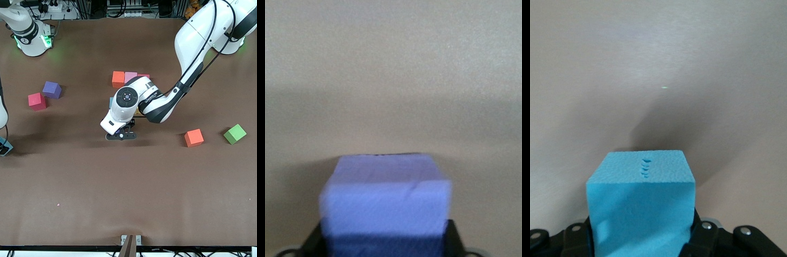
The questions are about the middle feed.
In this image, is the bluish block at pixel 385,225 less than 10 cm from the tips of the fingers? (Y/N) Y.
